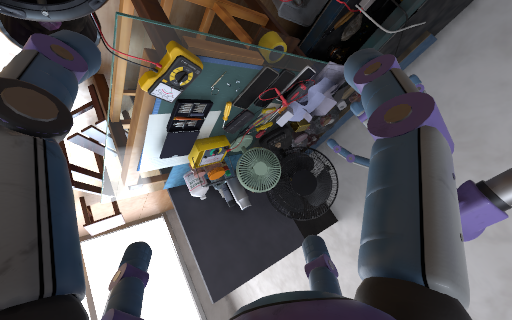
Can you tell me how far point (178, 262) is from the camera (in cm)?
284.8

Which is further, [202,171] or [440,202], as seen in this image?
[202,171]

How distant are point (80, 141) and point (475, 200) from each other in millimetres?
1381

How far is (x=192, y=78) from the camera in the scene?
520 mm

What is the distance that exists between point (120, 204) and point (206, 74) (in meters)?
2.204

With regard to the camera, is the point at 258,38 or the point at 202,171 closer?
the point at 258,38

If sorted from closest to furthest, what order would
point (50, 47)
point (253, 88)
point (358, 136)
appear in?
1. point (50, 47)
2. point (253, 88)
3. point (358, 136)

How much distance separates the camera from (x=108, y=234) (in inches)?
104.46

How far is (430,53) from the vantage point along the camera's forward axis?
1064mm

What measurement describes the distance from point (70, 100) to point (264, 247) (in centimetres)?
109.9

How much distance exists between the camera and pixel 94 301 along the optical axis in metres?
2.276

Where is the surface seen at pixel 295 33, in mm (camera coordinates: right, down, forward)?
(255, -817, 1492)

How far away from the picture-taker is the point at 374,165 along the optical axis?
7.4cm

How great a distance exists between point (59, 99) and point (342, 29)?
124.2 cm

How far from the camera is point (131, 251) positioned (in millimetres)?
186

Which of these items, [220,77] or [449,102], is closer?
[220,77]

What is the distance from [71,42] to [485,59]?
136.3 cm

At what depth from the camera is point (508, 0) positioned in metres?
0.872

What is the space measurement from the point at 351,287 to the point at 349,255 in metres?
0.228

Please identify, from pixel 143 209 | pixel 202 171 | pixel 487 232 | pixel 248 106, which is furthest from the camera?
pixel 143 209

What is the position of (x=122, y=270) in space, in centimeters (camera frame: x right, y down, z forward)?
(-9.8, 8.1, 17.0)

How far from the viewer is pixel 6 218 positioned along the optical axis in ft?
0.154

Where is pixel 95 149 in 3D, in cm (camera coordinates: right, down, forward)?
(-80.4, -5.3, 115.7)
